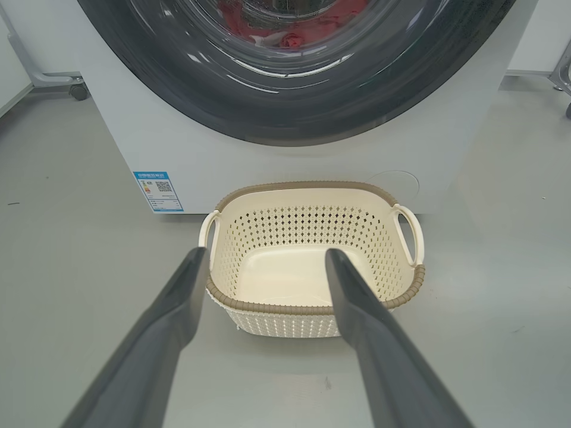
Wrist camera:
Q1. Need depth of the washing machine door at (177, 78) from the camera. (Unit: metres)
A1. 0.371 m

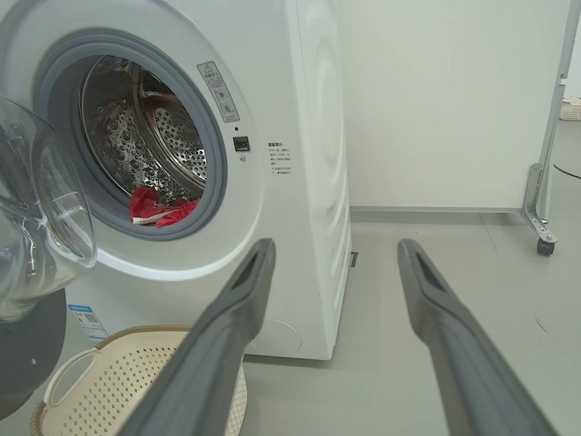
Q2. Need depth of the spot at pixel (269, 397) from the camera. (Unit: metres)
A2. 0.593 m

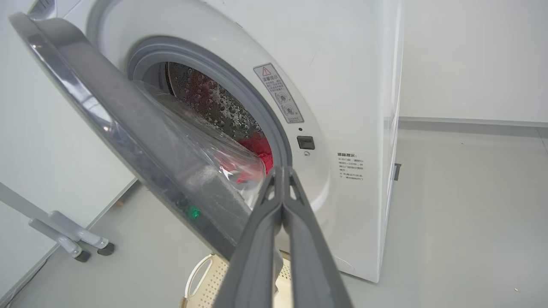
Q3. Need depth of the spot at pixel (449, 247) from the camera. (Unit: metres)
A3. 0.523 m

